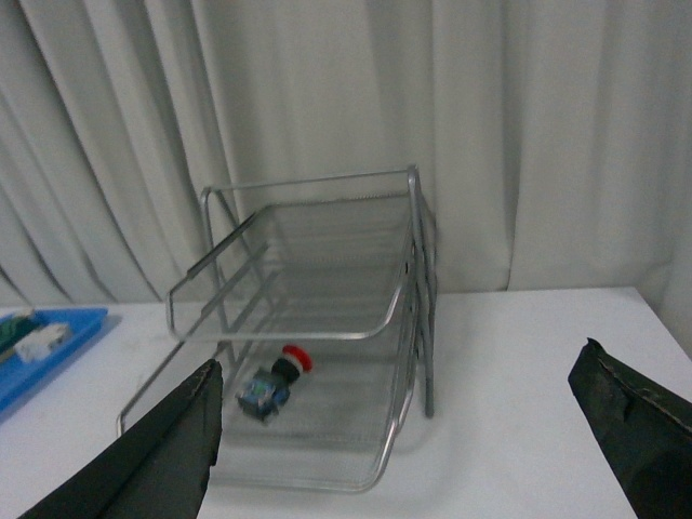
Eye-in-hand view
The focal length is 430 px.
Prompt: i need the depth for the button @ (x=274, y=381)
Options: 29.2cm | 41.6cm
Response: 41.6cm

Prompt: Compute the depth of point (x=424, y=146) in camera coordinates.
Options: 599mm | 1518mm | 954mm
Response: 599mm

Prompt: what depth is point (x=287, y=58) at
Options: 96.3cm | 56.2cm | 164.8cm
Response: 56.2cm

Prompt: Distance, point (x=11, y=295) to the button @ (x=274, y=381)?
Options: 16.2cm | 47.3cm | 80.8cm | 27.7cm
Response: 80.8cm

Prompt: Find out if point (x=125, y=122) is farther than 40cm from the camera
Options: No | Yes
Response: Yes

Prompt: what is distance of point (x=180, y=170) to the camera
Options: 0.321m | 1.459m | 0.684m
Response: 0.684m

